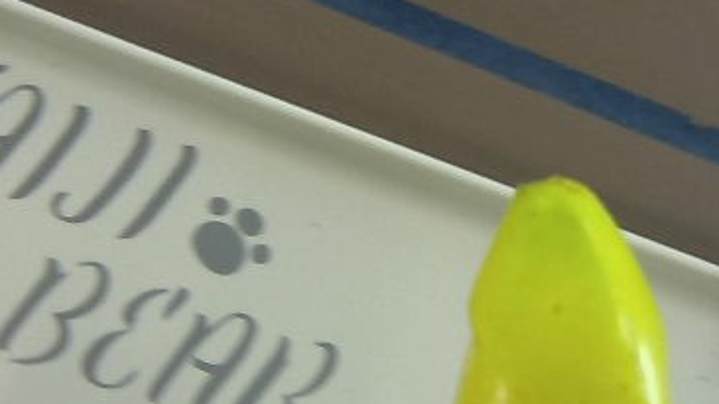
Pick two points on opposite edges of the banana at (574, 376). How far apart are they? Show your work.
Real span ≈ 3.4 cm
Edges: (463, 376), (666, 376)
Span in the image = 666 − 463 = 203 px
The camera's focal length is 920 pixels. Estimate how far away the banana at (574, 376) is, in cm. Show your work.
Depth = focal length × real span / span in the image = 920 × 3.4 / 203 = 15.4 cm
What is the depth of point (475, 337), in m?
0.163
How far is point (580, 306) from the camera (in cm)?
15.6
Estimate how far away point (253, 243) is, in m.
0.238
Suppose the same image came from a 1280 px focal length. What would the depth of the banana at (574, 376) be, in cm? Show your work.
Depth = focal length × real span / span in the image = 1280 × 3.4 / 203 = 21.4 cm
